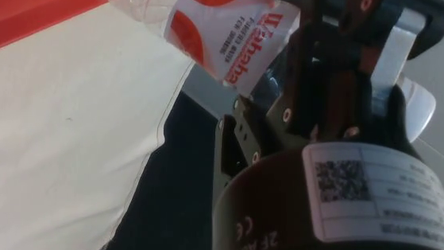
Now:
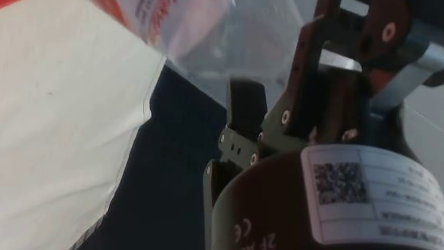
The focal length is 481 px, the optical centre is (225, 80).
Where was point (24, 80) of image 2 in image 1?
[45, 106]
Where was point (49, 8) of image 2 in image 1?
[75, 34]
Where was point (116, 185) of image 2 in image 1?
[124, 210]
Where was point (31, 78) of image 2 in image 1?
[52, 103]
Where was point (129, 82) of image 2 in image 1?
[145, 108]
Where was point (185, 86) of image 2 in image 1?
[196, 111]
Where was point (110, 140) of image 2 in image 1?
[122, 165]
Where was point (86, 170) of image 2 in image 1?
[96, 196]
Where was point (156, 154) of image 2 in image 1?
[165, 179]
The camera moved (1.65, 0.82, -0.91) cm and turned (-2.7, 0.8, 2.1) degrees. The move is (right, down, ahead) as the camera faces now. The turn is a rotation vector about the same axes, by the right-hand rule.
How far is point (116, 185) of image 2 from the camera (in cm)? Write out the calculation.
Match in image 1: (124, 210)
Lens distortion: small
With the camera's turn undone = (124, 210) rotated by (2.7, -0.8, -2.1) degrees = (123, 190)
Parallax in x = 123 - 116 = 7 px, too small to triangulate
Depth by eye ≈ 105.0 cm
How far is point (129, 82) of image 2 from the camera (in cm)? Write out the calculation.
Match in image 1: (145, 108)
Lens distortion: small
With the camera's turn undone = (145, 108) rotated by (2.7, -0.8, -2.1) degrees = (139, 88)
Parallax in x = 139 - 129 = 10 px
Pixels from centre = 139 - 225 = -86 px
Depth = (focal length · move right - pixels from centre · move ahead) / parallax = (481 · 1.65 - (-86) · (-0.91)) / 10 = (793.65 - 78.26) / 10 = 715.39 / 10 = 71.5 cm
